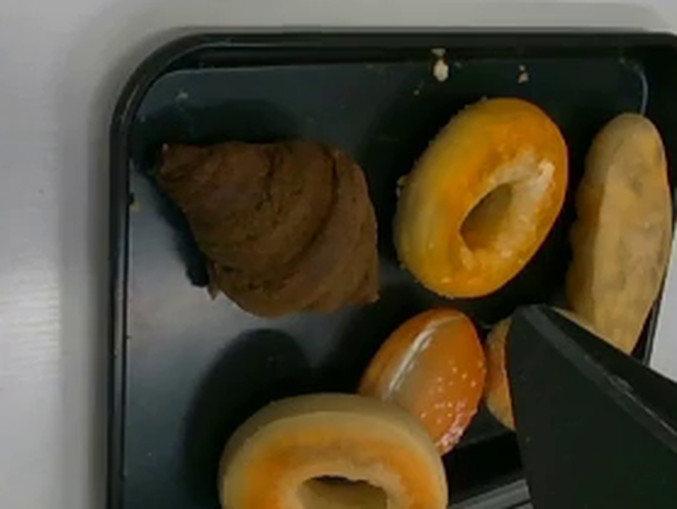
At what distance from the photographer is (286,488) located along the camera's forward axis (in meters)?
0.40

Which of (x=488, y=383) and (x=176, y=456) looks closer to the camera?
(x=176, y=456)

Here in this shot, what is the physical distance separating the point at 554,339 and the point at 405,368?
308 millimetres

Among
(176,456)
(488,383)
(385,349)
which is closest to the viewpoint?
(176,456)

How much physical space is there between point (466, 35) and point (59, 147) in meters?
0.19

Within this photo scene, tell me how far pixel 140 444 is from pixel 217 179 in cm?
12.2

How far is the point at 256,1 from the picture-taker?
365 millimetres

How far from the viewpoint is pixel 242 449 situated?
1.321 feet

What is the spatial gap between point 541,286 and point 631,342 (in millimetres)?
57

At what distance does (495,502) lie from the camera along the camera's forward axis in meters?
0.58

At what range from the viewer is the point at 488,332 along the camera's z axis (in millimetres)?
504

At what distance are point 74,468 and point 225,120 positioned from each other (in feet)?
0.50

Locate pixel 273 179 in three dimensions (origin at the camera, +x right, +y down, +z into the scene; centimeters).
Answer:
(-2.4, -2.9, 36.0)

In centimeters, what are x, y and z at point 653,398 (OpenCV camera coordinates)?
(3.5, 1.6, 10.8)

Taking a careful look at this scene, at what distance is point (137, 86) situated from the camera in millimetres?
328

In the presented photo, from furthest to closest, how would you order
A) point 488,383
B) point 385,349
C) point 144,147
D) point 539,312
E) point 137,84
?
point 488,383, point 385,349, point 144,147, point 137,84, point 539,312

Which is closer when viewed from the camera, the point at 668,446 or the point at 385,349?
the point at 668,446

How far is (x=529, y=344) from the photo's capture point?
14.6cm

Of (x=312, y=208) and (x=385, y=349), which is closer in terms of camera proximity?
(x=312, y=208)

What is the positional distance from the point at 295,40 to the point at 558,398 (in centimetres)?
25.9

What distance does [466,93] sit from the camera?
449mm

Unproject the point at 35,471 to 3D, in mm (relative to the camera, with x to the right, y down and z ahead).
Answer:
(-118, 84, 370)

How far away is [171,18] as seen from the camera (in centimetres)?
34.6
